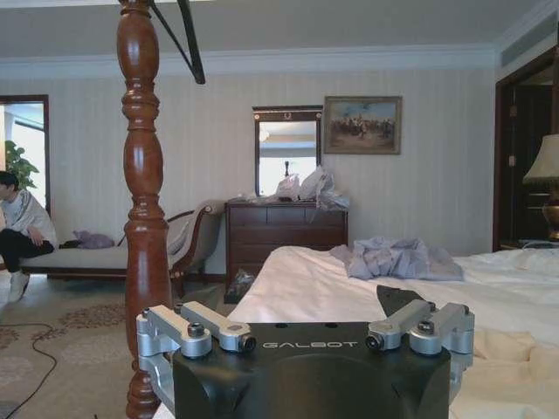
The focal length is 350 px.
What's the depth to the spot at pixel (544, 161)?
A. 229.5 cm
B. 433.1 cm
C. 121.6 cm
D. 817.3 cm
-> A. 229.5 cm
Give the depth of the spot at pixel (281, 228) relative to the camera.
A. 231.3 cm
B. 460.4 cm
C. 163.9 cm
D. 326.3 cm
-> D. 326.3 cm
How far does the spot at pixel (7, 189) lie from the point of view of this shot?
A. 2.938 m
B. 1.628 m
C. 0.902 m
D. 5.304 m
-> A. 2.938 m
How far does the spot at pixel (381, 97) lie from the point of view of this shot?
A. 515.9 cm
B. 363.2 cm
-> B. 363.2 cm
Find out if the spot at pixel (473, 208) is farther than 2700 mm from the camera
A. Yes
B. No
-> A. Yes
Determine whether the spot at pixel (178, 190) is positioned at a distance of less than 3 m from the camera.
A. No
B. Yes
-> A. No
